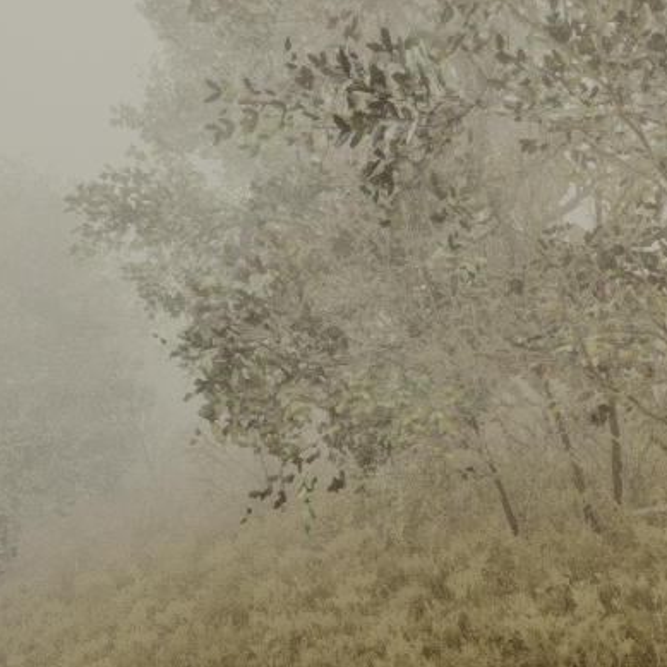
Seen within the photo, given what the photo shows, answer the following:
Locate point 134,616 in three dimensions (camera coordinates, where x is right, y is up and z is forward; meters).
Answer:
(-3.02, -4.41, 9.49)

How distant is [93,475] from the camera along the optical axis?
24.4 metres

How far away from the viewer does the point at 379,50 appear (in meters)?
3.87

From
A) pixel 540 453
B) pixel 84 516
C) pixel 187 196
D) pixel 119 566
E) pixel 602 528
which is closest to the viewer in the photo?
pixel 540 453

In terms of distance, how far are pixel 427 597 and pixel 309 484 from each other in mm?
2116

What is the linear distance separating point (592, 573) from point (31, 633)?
9958 mm

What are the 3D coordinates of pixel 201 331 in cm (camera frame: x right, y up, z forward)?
(-261, 9, 1178)

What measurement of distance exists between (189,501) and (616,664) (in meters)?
16.8

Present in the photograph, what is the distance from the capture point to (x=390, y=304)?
319 inches

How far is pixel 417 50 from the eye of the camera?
3556 millimetres

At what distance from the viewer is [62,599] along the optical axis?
12991 mm

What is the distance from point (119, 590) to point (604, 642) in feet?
33.6

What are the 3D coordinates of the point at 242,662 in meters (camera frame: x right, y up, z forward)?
(-1.01, -3.91, 7.08)

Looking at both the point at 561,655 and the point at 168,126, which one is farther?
the point at 168,126

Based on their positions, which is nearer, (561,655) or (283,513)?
(561,655)

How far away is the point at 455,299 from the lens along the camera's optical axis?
25.4ft

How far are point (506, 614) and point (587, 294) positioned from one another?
3.94 metres

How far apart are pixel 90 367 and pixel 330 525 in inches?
790

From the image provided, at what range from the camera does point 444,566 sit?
758 cm

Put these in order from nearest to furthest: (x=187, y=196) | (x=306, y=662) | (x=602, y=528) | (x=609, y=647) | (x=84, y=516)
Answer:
(x=609, y=647)
(x=306, y=662)
(x=602, y=528)
(x=187, y=196)
(x=84, y=516)

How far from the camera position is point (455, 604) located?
6923 millimetres

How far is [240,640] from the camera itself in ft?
25.6

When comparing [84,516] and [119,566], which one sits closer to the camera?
[119,566]
